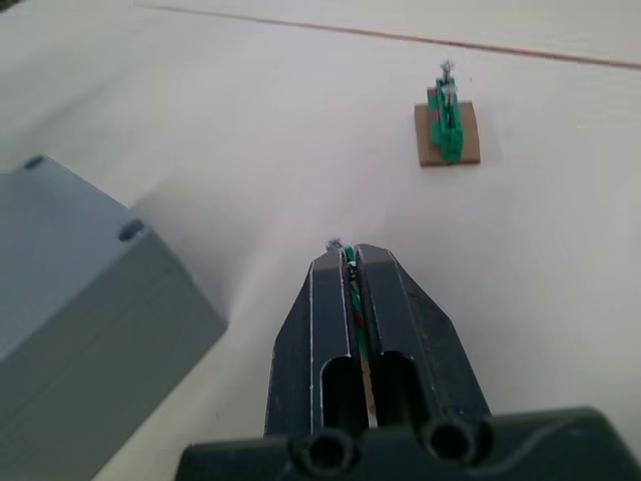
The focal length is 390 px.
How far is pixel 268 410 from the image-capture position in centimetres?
6.3

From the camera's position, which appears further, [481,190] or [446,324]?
[481,190]

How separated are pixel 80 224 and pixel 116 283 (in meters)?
0.02

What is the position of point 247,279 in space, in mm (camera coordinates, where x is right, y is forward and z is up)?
(-28, 153, -16)

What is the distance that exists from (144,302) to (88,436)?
4.5 cm

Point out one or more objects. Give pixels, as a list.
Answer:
- small green block [353,284]

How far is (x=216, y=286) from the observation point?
0.502ft

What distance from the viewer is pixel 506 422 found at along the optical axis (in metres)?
0.05

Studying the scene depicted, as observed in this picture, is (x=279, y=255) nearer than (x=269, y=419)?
No

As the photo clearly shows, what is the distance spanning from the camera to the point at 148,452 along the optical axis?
11.6 cm

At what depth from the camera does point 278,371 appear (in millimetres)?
67

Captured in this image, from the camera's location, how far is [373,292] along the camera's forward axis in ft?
0.25

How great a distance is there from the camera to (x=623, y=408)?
106 millimetres

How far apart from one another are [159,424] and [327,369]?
85 mm

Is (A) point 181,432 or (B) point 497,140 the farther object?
(B) point 497,140

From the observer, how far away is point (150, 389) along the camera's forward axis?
12.5 cm

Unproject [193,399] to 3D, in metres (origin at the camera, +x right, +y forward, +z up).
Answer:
(-0.041, 0.126, -0.052)

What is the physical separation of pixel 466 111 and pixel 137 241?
0.16m
